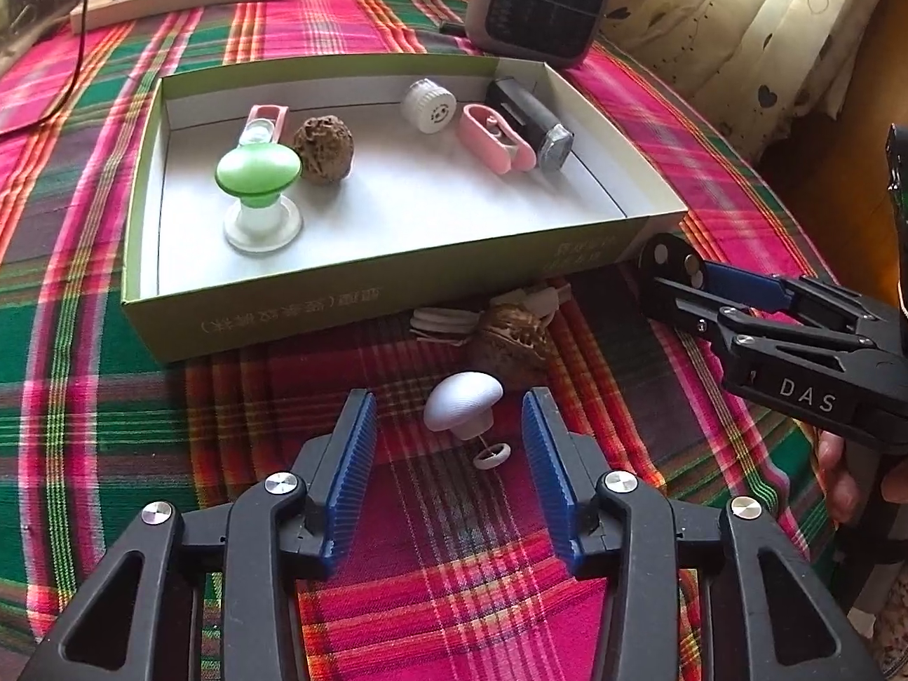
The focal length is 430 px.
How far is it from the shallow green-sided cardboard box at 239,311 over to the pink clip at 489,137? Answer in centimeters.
About 15.5 cm.

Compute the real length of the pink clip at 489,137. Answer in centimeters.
About 4.8 cm.

